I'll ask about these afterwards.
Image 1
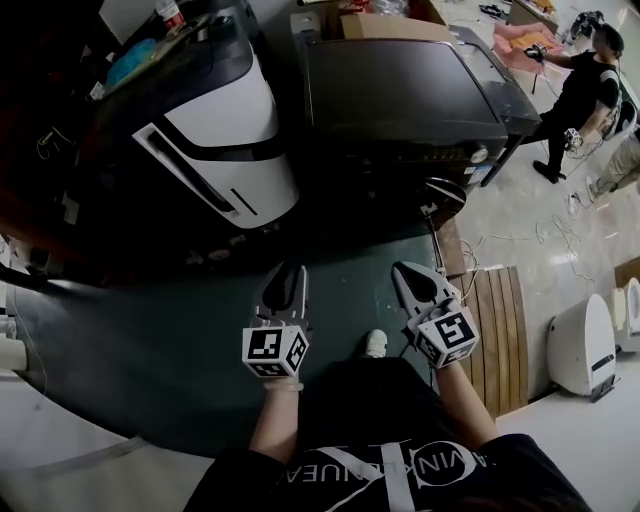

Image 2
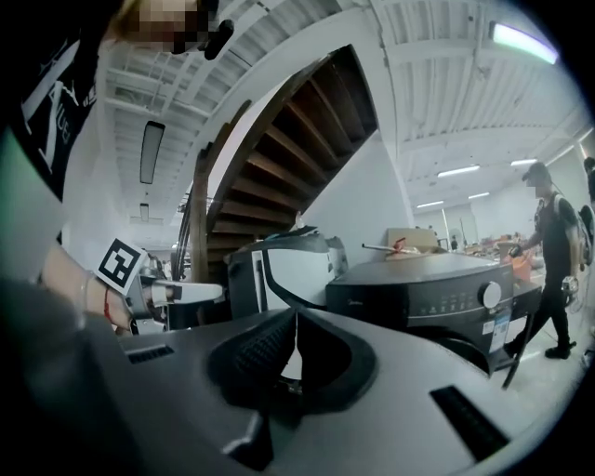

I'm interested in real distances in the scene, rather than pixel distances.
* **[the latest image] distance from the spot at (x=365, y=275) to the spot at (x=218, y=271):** 1.93 m
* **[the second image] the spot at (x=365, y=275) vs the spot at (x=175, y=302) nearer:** the spot at (x=175, y=302)
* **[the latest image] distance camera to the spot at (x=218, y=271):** 1.80 m
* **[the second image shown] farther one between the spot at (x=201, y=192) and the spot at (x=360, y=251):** the spot at (x=360, y=251)
